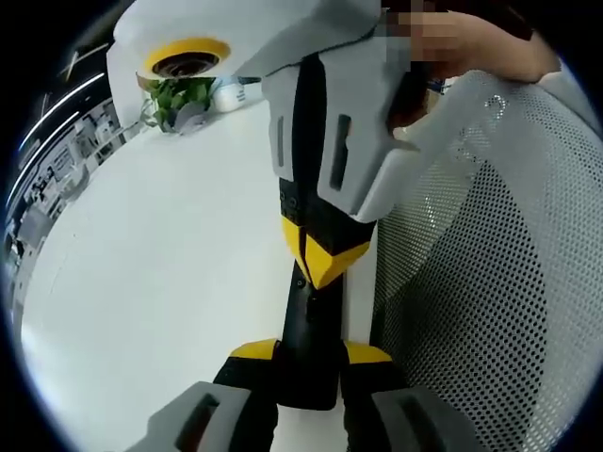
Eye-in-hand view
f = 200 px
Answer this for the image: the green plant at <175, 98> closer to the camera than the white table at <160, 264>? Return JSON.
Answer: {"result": false}
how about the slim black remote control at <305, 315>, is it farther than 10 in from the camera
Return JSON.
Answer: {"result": false}
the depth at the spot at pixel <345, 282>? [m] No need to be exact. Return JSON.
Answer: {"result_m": 0.15}
